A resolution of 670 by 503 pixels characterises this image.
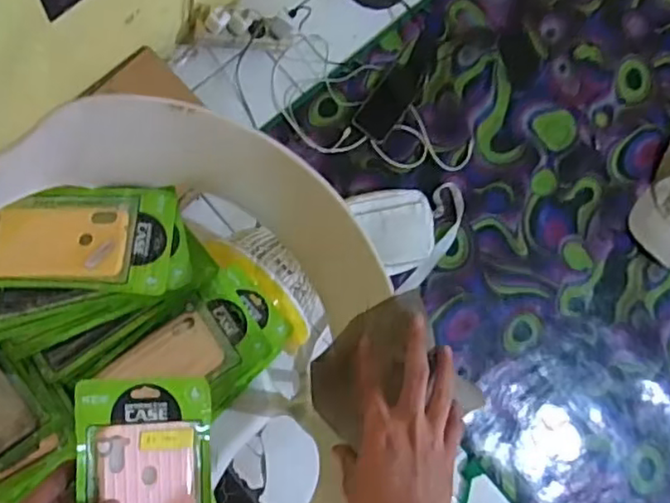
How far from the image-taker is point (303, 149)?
129.0 cm

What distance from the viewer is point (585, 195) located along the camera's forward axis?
1.407 meters

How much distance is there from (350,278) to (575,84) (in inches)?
41.29

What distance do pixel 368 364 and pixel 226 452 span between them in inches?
12.99

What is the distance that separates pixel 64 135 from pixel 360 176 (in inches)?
32.11

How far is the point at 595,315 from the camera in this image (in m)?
1.388

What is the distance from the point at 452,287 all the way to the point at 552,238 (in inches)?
9.53

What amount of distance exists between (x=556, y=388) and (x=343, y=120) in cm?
68.9

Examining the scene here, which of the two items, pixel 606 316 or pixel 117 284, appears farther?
pixel 606 316

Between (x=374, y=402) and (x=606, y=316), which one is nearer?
(x=374, y=402)

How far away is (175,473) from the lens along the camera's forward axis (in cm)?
51.1

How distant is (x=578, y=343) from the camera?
1.372m

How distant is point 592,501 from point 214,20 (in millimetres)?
1189

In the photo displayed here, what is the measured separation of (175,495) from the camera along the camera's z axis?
1.667 feet

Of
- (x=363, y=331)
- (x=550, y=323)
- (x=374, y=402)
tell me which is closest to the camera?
(x=374, y=402)

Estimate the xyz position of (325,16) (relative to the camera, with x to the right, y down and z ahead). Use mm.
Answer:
(-25, -474, 1345)

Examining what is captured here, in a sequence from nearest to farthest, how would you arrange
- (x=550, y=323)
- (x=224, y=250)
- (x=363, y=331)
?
(x=363, y=331) → (x=224, y=250) → (x=550, y=323)

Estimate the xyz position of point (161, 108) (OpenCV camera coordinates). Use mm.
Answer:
(-151, -124, 551)

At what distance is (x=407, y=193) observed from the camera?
1281 mm

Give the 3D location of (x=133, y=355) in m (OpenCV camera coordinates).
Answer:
(-0.219, 0.113, 0.674)

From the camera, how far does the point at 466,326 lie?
1.319 m

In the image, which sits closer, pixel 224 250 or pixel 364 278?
pixel 364 278

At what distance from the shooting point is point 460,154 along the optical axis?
1358 mm
